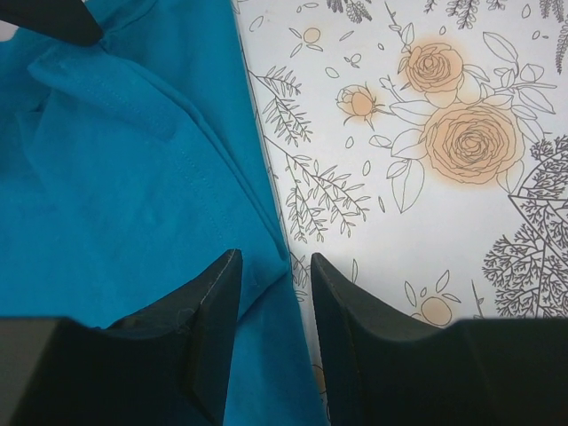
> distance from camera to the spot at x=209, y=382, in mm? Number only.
86
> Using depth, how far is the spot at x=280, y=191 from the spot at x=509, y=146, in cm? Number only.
10.6
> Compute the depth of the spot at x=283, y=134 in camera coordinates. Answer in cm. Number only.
18.0
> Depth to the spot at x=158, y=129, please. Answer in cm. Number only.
18.1
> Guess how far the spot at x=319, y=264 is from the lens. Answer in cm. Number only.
12.3
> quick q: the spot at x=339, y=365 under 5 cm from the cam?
no
